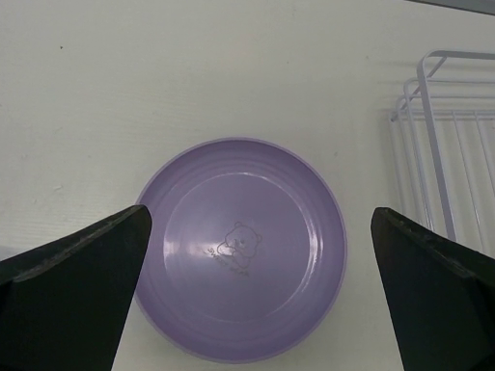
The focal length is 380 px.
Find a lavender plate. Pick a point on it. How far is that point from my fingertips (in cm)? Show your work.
Where the fingertips would meet: at (260, 213), depth ≈ 14.9 cm
Lavender plate: at (241, 278), depth ≈ 35.0 cm
Ahead = object depth - fingertip depth = 35.0 - 14.9 = 20.1 cm
Right of the fingertips ≈ -2.5 cm
Down from the fingertips ≈ 8.3 cm
Distance = sqrt(ahead^2 + right^2 + down^2) = sqrt(20.1^2 + (-2.5)^2 + 8.3^2) = 21.9 cm
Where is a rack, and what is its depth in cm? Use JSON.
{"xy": [489, 126], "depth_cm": 45.6}
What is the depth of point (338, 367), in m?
0.349
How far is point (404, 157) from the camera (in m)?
0.420
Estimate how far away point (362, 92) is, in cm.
43.0
